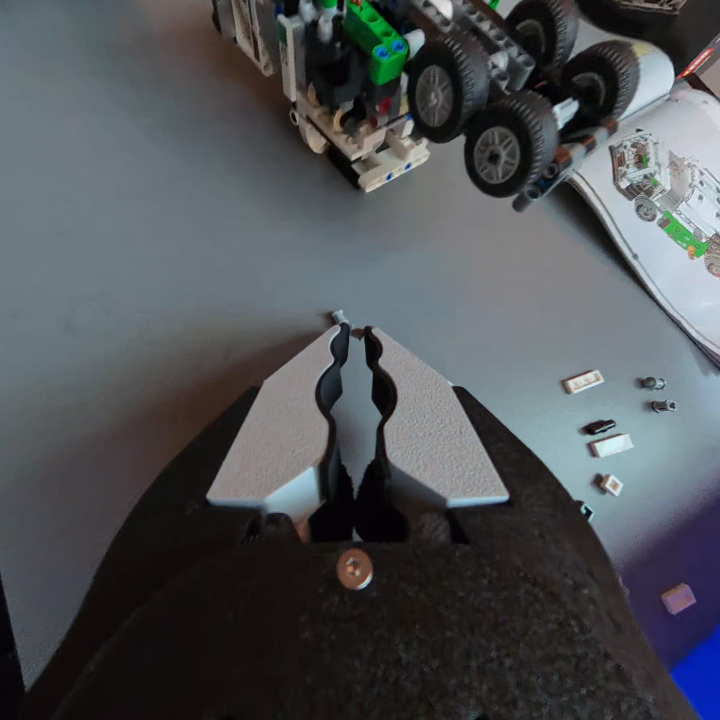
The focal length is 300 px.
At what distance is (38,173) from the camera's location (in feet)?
0.553

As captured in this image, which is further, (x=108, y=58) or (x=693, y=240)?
(x=693, y=240)

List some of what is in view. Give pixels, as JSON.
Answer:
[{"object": "small grey pin", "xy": [339, 315]}]

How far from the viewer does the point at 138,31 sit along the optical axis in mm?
208

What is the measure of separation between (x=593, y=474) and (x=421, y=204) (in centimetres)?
19.2

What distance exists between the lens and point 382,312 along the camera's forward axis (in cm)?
17.6

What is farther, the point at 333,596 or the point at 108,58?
the point at 108,58

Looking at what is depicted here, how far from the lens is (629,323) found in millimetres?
199

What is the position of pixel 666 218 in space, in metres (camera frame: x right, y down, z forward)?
(0.223, -0.102, 0.219)

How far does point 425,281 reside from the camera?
0.186m

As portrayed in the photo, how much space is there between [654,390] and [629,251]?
95mm

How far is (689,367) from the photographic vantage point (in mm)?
196

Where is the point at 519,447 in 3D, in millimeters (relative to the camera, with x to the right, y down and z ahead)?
(40, 22, 75)

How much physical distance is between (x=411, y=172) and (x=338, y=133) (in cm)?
6.4

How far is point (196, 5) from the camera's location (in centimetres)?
22.3

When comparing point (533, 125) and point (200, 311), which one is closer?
point (533, 125)

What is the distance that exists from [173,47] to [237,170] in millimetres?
113

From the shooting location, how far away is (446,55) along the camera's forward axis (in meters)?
0.100
